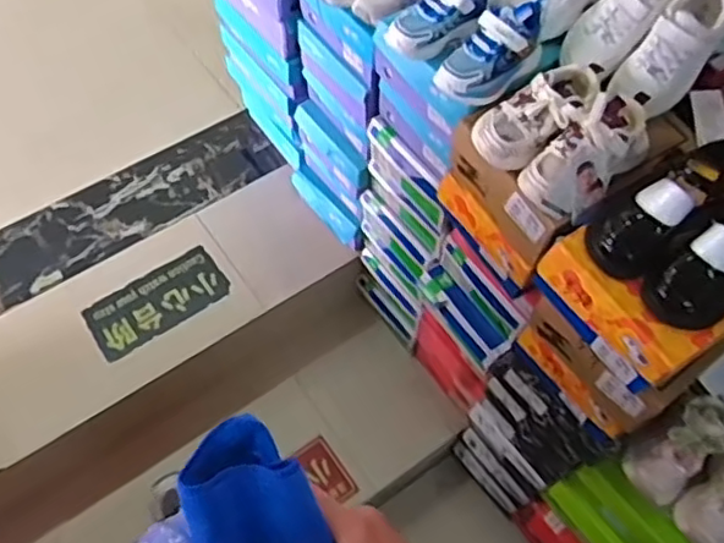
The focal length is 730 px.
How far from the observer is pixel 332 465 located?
1.50m

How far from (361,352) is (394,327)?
9.2 centimetres

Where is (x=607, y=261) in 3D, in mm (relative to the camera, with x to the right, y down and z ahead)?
(268, -11, 804)

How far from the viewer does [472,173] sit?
0.95 m

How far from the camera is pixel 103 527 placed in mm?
1511

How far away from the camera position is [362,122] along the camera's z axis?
1.20 metres

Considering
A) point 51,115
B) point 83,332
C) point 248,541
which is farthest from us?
point 51,115

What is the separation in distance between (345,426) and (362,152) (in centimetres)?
59.9

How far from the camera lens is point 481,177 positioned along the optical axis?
0.93m

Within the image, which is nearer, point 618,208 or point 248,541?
point 248,541

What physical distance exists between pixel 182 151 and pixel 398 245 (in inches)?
24.49

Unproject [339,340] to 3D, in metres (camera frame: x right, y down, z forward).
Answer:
(-0.051, 0.154, 1.625)

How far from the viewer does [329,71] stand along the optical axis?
3.973ft

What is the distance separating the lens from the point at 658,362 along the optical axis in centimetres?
77.5

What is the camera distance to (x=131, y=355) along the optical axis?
1430mm

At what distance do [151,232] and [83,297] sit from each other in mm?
217

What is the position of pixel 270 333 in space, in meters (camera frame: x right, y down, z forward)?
(-0.204, 0.138, 1.615)

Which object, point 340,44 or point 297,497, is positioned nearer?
point 297,497

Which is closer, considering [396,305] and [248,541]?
[248,541]

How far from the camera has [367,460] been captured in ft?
4.99

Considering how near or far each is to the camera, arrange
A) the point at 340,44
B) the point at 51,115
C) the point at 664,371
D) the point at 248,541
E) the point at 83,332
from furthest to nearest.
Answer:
the point at 51,115 > the point at 83,332 > the point at 340,44 > the point at 664,371 > the point at 248,541

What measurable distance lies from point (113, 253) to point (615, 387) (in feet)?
3.56

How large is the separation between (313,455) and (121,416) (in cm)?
46.8
